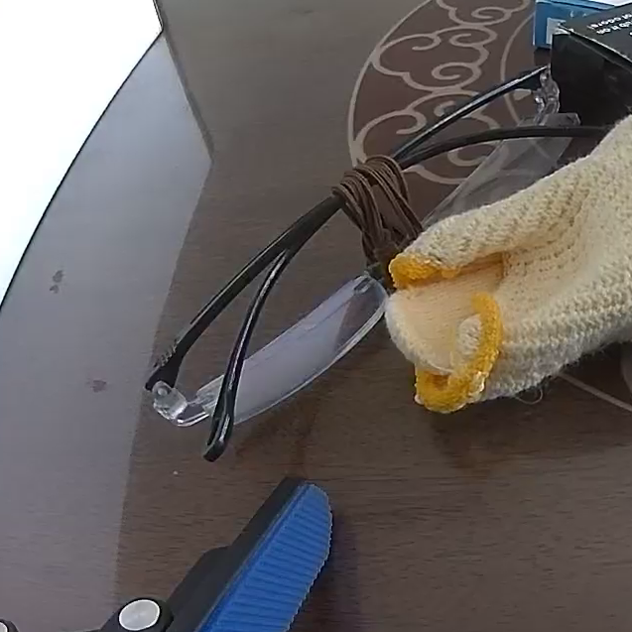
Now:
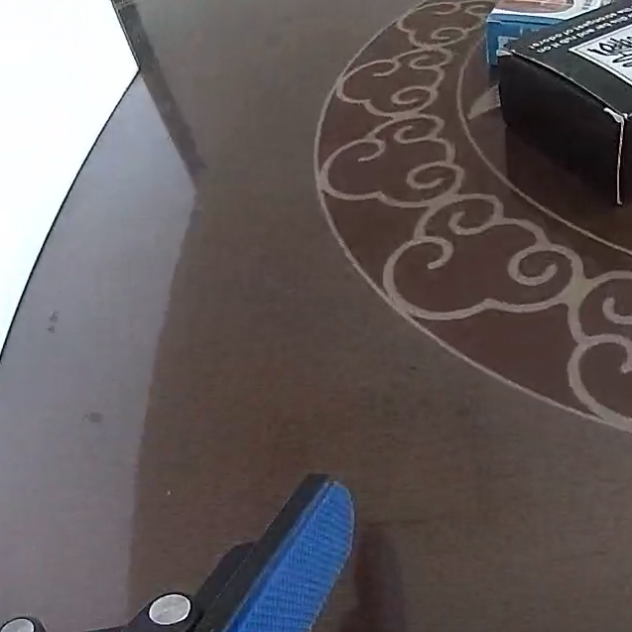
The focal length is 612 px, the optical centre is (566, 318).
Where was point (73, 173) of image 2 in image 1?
[88, 129]
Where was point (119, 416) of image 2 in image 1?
[124, 385]
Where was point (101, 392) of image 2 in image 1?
[105, 358]
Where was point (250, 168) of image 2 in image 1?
[279, 133]
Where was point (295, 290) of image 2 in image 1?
[325, 261]
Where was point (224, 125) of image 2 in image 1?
[252, 89]
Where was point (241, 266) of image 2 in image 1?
[266, 233]
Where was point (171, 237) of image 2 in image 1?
[190, 199]
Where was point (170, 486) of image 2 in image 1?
[177, 465]
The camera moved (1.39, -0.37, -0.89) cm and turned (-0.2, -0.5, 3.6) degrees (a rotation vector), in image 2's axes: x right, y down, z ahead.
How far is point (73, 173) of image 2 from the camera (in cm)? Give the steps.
In image 1: (88, 129)
Lens distortion: too large to triangulate
Estimated depth ≈ 20.7 cm
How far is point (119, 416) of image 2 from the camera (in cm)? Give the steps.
In image 1: (124, 385)
Lens distortion: too large to triangulate
Estimated depth ≈ 14.0 cm
